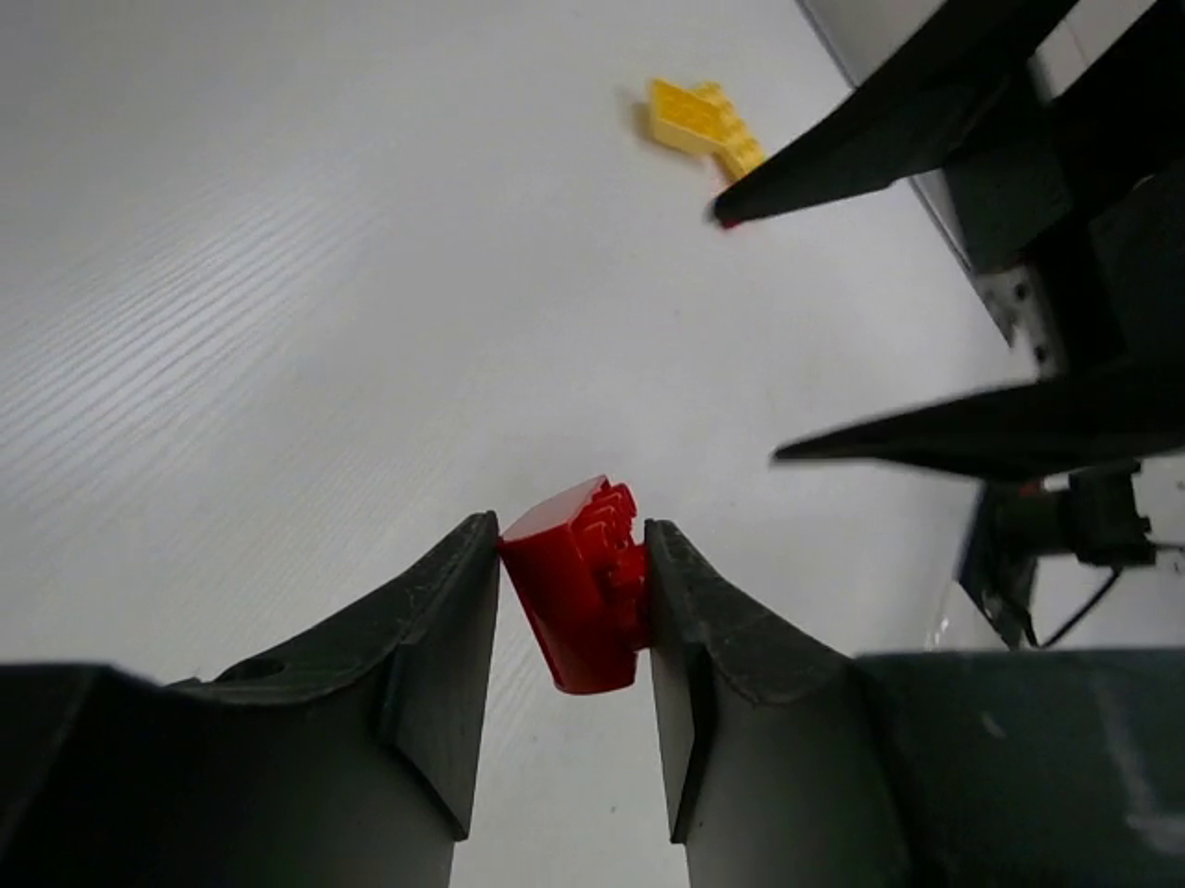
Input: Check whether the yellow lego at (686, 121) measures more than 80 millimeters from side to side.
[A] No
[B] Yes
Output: [A] No
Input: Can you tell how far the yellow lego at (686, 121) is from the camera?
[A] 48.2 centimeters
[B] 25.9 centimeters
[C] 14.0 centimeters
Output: [A] 48.2 centimeters
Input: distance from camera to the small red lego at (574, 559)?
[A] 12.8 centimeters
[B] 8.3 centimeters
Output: [A] 12.8 centimeters
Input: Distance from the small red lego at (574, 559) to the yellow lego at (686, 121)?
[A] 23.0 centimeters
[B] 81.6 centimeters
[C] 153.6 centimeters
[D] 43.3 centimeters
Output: [D] 43.3 centimeters
